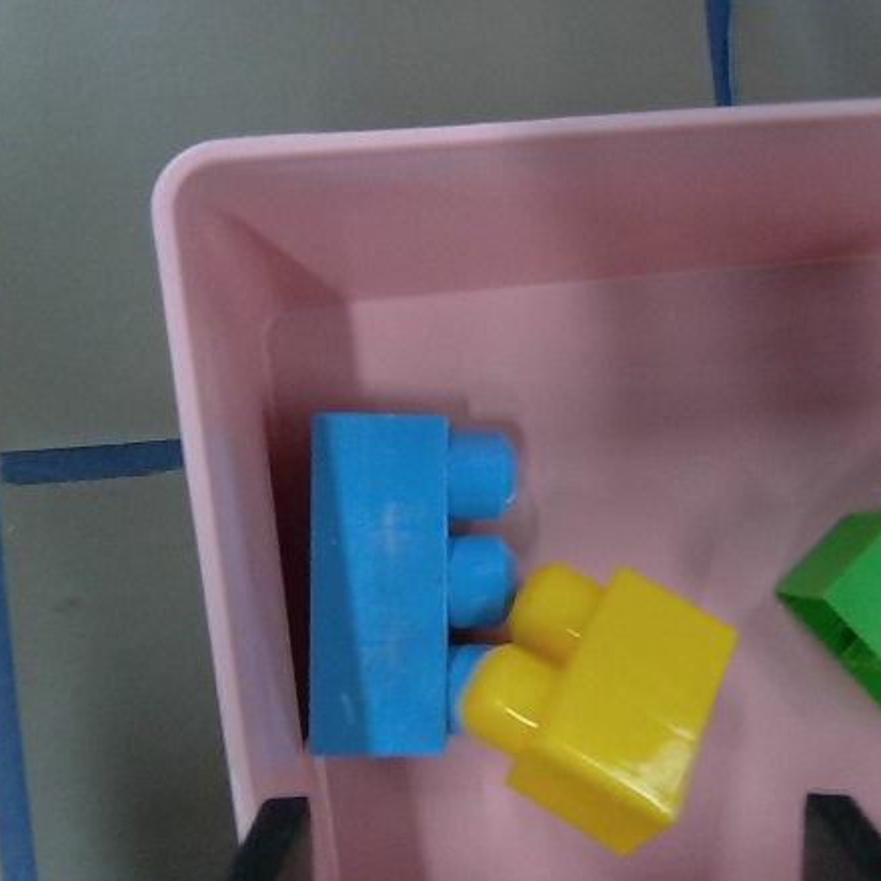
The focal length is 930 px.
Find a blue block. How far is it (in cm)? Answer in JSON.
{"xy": [399, 581], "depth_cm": 25.6}
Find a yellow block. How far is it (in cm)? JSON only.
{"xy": [599, 691], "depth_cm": 24.1}
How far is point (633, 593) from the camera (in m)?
0.26
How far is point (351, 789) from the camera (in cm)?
28.4
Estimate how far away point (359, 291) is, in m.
0.28
